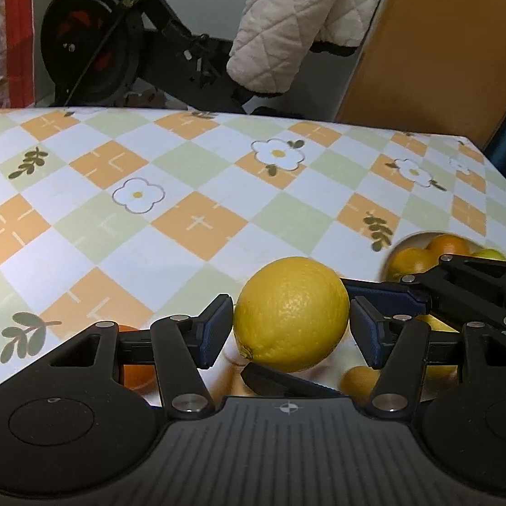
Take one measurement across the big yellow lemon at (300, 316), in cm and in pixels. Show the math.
True size ≈ 5.1 cm
Edges: (239, 296), (344, 331)
Size in pixels = √((344 - 239)² + (331 - 296)²) = 111 px
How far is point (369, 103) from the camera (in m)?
0.613
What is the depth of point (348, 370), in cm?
20.5
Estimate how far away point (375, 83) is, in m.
0.583
